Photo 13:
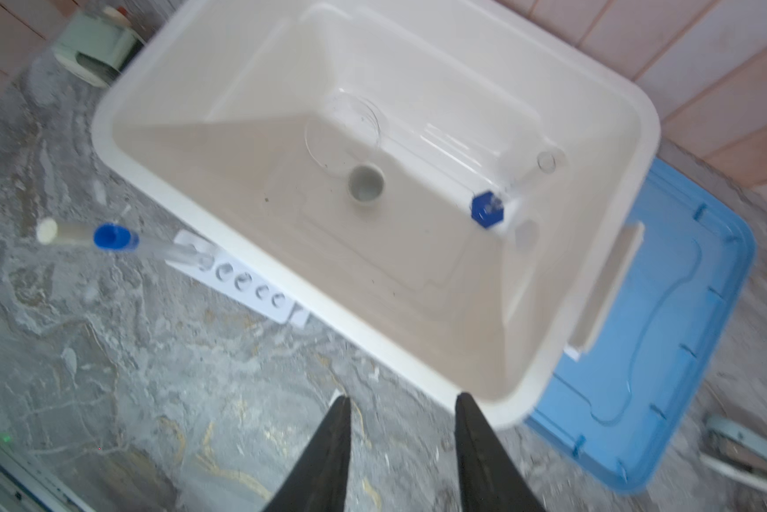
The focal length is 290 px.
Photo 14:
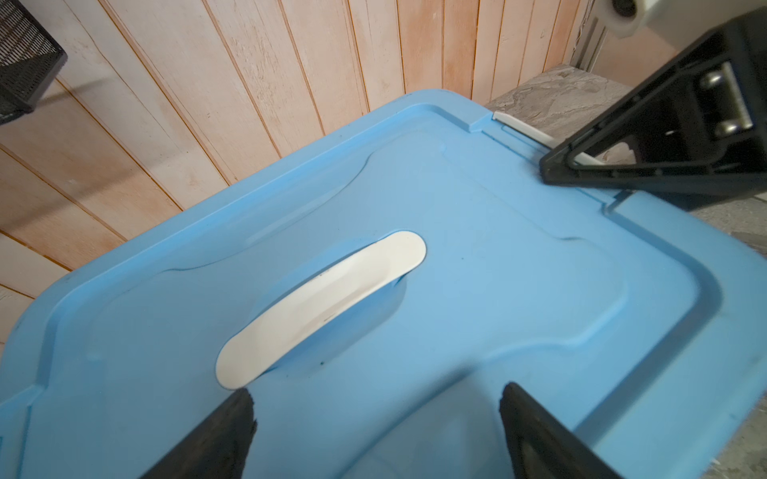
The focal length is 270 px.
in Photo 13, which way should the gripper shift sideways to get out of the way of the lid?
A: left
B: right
A

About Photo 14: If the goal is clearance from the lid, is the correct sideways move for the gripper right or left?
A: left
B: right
A

